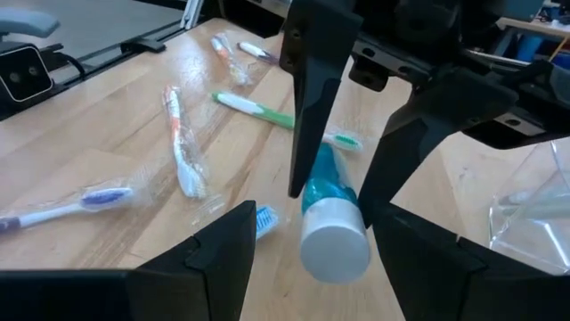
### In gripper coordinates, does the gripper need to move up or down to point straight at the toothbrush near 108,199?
Move the gripper down.

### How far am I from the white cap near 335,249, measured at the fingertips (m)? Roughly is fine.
About 0.02 metres.

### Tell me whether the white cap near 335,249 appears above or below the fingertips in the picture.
The white cap near 335,249 appears below the fingertips in the picture.

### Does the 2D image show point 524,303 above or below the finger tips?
In the 2D image, point 524,303 is below the finger tips.

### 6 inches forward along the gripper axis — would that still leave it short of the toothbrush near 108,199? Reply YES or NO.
NO

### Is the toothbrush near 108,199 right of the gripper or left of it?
I'm going with left.

